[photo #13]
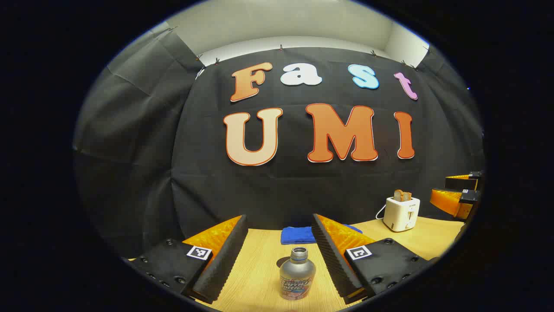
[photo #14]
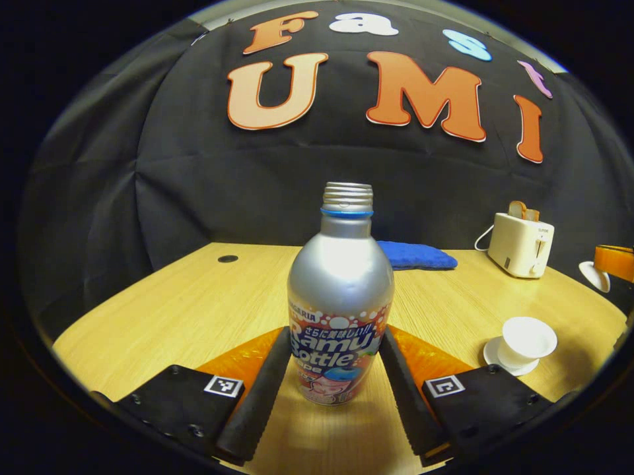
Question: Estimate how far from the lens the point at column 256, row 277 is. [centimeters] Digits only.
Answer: 39.8

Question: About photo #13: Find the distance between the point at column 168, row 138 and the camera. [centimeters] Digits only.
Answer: 58.9

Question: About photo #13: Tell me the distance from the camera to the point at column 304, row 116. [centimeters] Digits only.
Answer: 59.6

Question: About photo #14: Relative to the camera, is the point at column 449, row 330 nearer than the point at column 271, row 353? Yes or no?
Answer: no

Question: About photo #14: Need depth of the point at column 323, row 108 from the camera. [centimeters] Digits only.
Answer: 42.8

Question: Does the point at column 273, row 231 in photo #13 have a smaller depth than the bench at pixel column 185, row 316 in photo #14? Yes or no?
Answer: no

